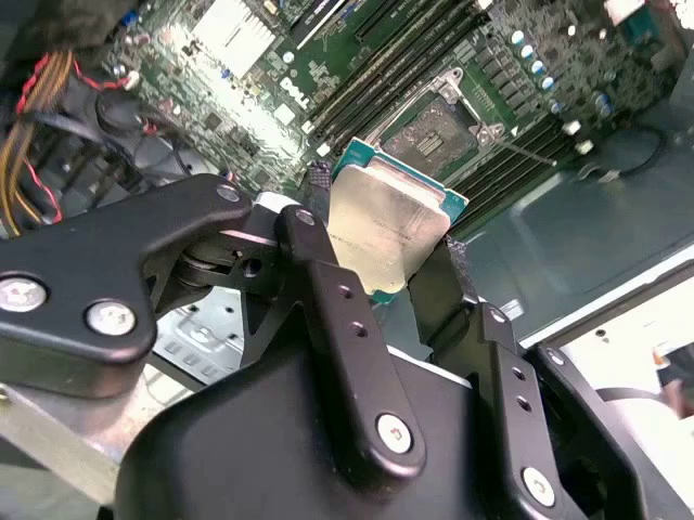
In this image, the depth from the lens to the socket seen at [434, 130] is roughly 33.7 centimeters.
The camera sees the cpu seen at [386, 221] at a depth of 14.4 centimeters.
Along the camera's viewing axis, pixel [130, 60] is 31.8 centimeters out.
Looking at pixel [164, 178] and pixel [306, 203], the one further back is pixel [164, 178].
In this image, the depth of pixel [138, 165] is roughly 34.4 centimeters.
